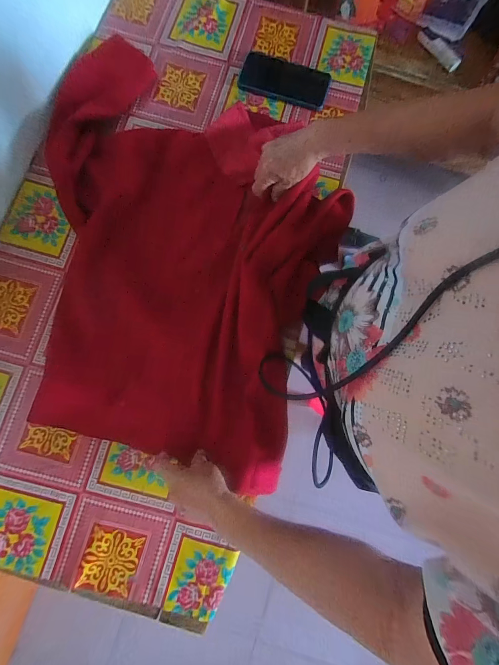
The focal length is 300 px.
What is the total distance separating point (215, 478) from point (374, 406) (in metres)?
0.250

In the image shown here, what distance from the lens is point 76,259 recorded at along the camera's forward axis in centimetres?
49.5

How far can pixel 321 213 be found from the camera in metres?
0.440

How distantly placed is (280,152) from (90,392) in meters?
0.471

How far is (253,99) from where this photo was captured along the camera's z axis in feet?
1.734

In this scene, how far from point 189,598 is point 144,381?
1.083 ft

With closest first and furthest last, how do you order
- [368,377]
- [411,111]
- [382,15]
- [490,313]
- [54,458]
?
[490,313] → [368,377] → [411,111] → [54,458] → [382,15]

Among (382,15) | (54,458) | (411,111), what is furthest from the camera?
(382,15)

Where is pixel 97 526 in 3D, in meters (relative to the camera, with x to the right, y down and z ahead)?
(-0.233, 0.290, 0.494)

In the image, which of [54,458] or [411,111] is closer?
[411,111]

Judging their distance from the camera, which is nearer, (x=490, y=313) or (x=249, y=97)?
(x=490, y=313)

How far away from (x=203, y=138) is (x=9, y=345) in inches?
18.74

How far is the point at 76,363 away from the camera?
500 mm

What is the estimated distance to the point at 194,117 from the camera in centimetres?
52.2

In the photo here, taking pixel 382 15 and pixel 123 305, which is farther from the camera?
pixel 382 15

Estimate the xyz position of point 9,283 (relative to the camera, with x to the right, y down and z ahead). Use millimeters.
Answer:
(-412, -89, 501)

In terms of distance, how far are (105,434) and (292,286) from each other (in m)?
0.379

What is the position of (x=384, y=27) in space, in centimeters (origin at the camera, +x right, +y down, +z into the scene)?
(40.3, -91.8, 78.6)

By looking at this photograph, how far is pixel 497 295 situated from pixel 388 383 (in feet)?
0.302

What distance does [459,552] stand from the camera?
20.5cm

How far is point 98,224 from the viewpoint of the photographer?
490mm

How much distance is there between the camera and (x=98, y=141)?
491mm

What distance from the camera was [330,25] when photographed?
21.04 inches
